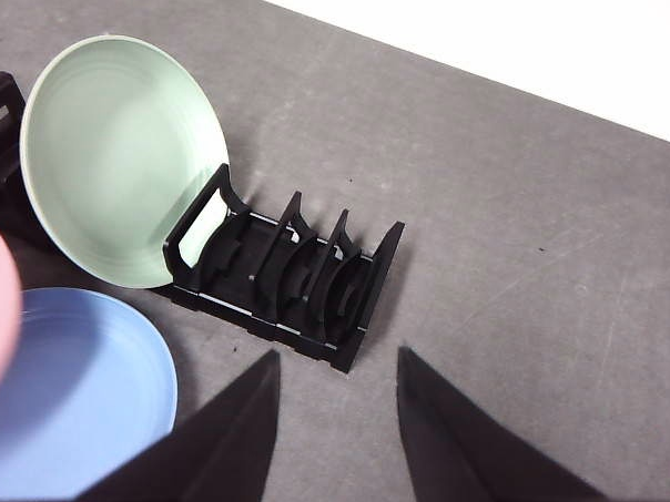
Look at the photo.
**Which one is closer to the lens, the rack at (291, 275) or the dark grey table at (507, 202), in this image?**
It's the rack.

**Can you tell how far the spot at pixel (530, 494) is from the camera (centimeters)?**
The spot at pixel (530, 494) sits about 6.6 cm away.

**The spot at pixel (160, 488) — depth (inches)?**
It's about 2.7 in away.

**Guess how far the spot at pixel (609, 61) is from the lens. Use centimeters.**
Looks like 67.4 cm.

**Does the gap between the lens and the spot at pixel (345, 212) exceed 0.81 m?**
No

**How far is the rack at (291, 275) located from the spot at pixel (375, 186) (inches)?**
Roughly 6.7 in.

